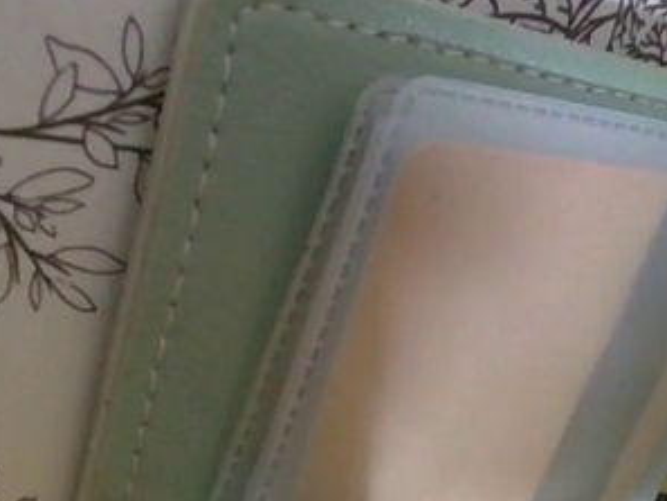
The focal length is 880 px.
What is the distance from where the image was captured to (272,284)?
0.258 feet

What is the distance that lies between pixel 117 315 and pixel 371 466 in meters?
0.036

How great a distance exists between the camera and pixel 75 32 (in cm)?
6.1

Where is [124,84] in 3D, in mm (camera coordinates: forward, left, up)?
(65, 16, 12)

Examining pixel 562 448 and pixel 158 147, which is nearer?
pixel 158 147

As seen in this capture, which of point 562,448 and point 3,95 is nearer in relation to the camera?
point 3,95

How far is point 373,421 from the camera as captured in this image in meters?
0.092

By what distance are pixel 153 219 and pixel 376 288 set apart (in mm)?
24

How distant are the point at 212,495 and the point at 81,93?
1.68 inches

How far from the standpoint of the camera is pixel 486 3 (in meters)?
0.082

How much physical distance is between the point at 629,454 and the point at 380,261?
6.1 centimetres

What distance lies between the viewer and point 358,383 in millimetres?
88

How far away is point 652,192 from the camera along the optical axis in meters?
0.100

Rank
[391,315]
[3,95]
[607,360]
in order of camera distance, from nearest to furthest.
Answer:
[3,95]
[391,315]
[607,360]

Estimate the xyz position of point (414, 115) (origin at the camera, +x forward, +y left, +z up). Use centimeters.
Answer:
(7.8, -0.7, 1.2)

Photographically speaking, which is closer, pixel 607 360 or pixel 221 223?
pixel 221 223

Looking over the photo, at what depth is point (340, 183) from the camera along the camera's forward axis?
78 millimetres

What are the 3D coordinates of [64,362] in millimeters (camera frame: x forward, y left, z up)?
(72, 23, -9)

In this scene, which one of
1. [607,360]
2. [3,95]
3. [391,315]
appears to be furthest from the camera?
[607,360]

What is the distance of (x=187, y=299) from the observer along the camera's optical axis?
7.5 centimetres

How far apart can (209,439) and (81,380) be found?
0.049ft

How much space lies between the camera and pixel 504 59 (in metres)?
0.083
